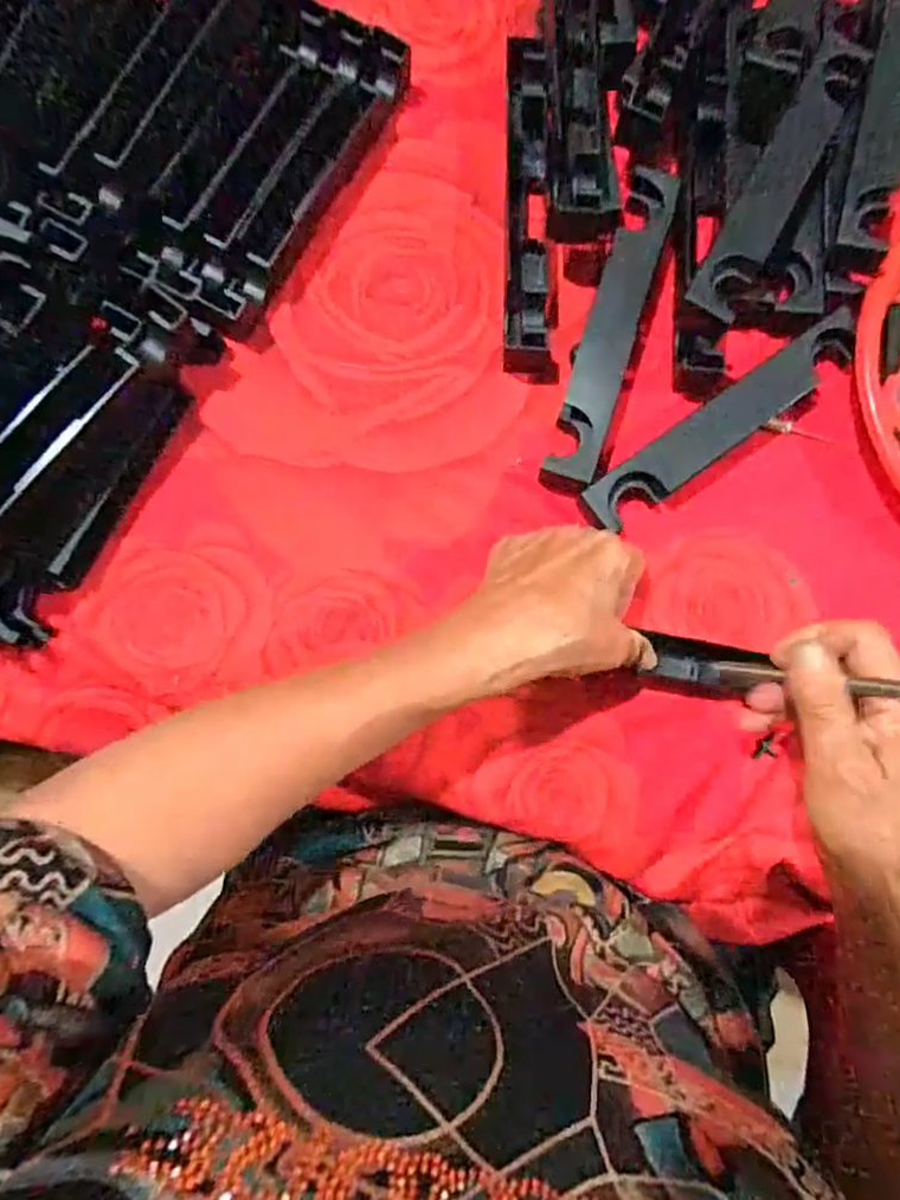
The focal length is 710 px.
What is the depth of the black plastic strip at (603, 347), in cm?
41.2
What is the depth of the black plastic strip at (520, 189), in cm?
42.2
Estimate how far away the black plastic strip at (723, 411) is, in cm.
40.8
